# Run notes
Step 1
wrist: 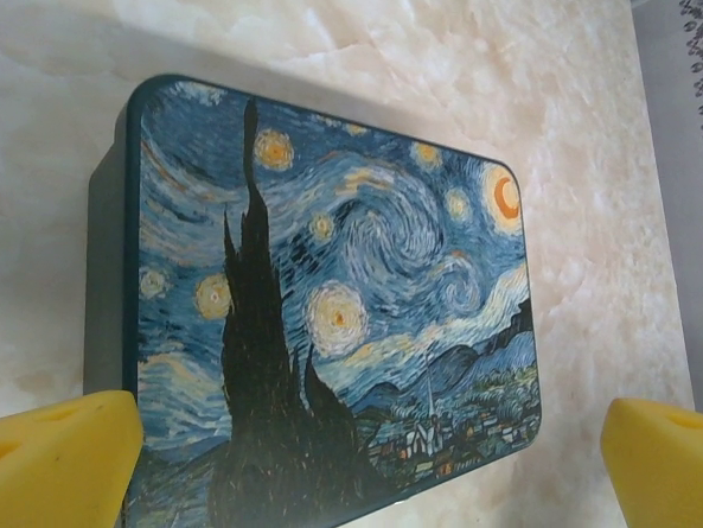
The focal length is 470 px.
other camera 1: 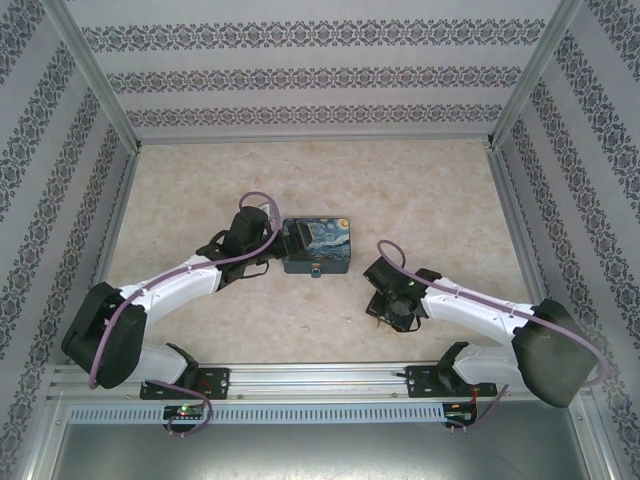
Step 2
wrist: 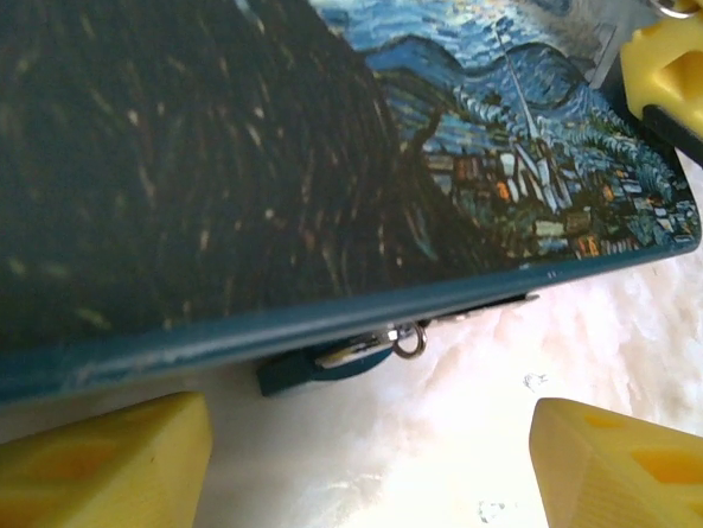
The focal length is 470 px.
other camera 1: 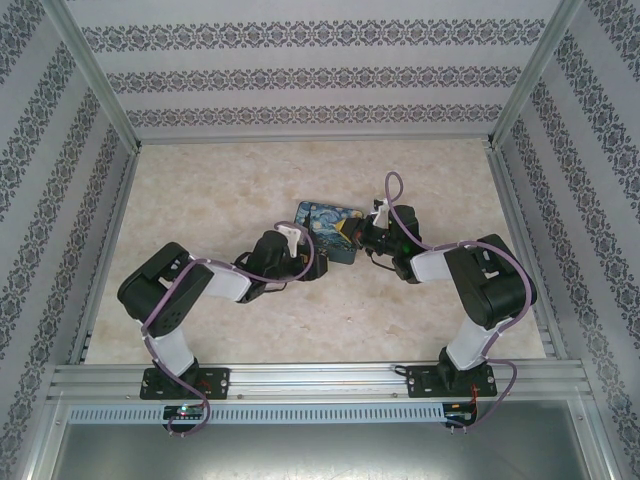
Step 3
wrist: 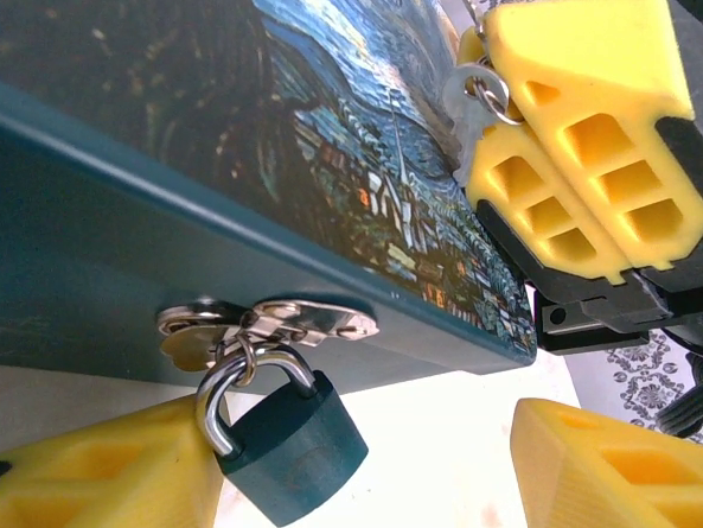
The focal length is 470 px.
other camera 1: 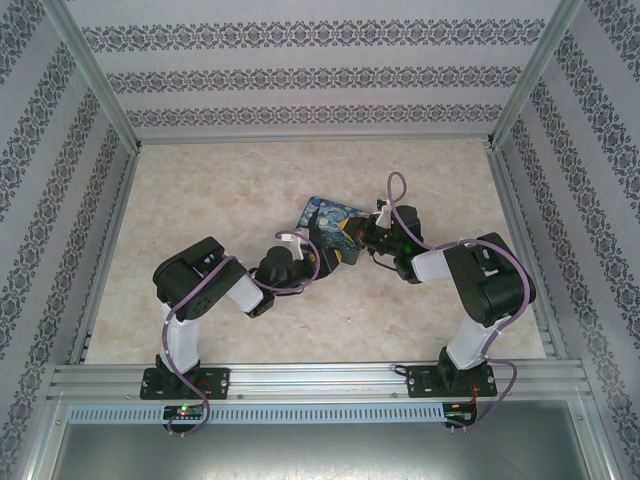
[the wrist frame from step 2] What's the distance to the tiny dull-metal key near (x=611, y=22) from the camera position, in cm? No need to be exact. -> roughly 9 cm
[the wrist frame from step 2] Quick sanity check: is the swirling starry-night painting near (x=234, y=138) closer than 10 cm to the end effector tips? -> yes
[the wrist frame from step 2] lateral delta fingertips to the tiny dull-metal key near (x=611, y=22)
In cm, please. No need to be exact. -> right 5 cm
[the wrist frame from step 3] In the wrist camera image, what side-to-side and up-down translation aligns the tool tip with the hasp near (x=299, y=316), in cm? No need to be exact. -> left 1 cm, up 3 cm
